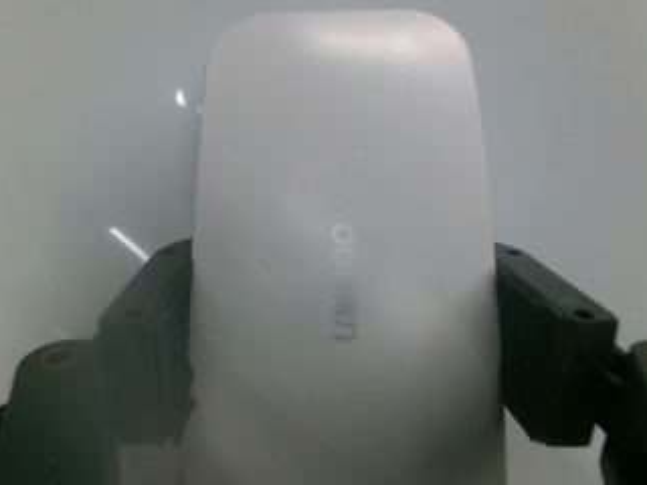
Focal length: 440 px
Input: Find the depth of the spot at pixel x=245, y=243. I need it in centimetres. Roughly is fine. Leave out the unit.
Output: 9
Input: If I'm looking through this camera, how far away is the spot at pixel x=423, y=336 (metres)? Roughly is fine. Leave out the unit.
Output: 0.08
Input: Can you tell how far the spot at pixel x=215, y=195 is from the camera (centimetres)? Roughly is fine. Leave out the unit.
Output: 9
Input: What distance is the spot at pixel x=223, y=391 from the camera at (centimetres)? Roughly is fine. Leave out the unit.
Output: 8
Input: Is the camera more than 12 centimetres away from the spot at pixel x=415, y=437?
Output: No
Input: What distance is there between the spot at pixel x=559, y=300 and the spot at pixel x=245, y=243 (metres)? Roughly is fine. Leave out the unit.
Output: 0.06
